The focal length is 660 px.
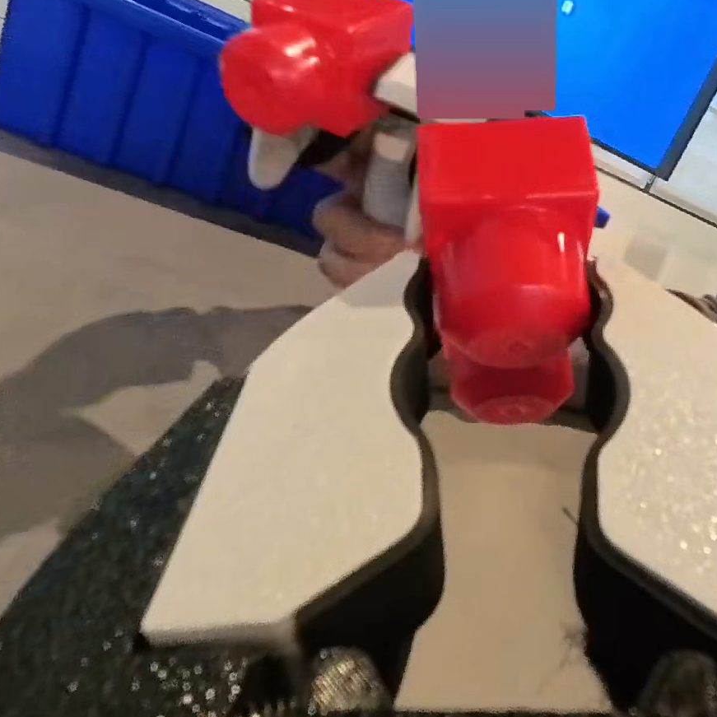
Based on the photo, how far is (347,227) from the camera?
28.4 cm

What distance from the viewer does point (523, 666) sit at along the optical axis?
0.20m

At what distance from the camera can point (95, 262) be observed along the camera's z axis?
1.115ft

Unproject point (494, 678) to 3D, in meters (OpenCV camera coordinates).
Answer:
(0.043, 0.091, 0.194)

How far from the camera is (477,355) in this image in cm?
11.1

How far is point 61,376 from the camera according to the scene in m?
0.25

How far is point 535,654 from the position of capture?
0.680 ft

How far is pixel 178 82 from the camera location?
43.0 centimetres

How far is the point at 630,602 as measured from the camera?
0.07m

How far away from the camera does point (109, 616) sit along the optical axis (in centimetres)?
7.3
